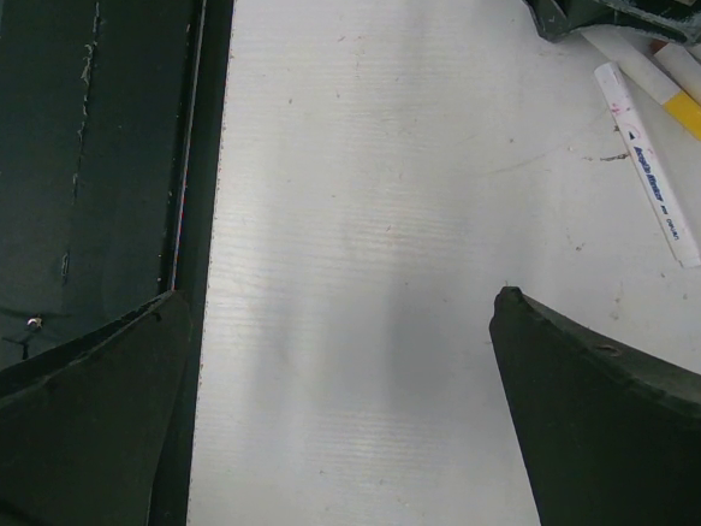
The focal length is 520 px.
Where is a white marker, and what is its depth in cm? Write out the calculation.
Pixel: (610, 77)
Endpoints: (603, 65), (693, 266)
Size in pixels = sqrt((693 - 603)**2 + (266 - 65)**2) = 220 px
True size ~ 12.5 cm
Distance from the camera = focal length * true size / size in pixels = 520 * 12.5 / 220 = 29.5 cm
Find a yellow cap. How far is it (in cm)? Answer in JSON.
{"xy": [684, 110], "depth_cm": 28.8}
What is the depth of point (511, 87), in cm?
30.4
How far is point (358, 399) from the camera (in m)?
0.299
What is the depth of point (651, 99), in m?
0.296
